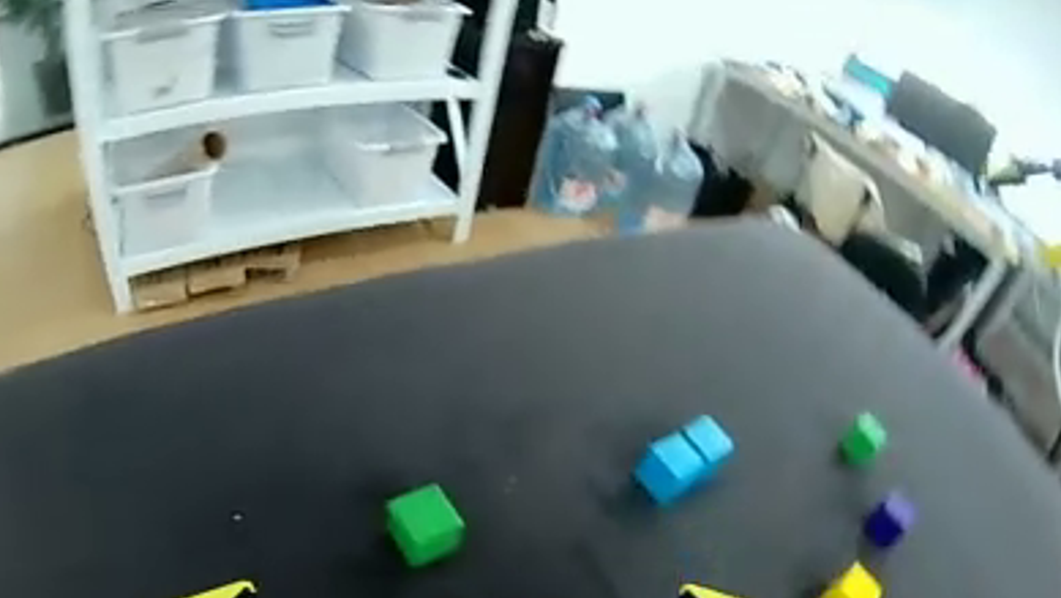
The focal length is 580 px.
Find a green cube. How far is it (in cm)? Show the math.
Position in the image: (424, 522)
Endpoints: (409, 492), (441, 555)
Span in pixels = sqrt((441 - 409)^2 + (555 - 492)^2) = 71 px
Physical span ≈ 3.9 cm
Distance from the camera = focal length * physical span / span in pixels = 580 * 3.9 / 71 = 31.9 cm
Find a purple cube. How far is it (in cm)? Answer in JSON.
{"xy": [890, 520], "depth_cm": 34.8}
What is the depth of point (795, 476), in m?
0.404
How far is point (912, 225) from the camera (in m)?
2.320
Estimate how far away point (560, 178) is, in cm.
207.3
